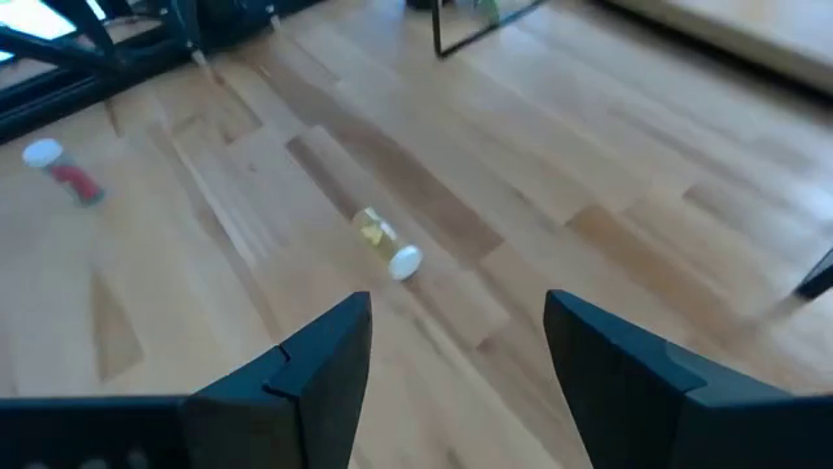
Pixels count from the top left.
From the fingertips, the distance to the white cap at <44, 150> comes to 42cm.
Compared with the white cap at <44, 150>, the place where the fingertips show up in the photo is lower.
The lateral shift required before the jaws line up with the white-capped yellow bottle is 3cm left.
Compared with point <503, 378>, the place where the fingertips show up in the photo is higher.
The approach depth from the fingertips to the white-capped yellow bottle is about 19cm.
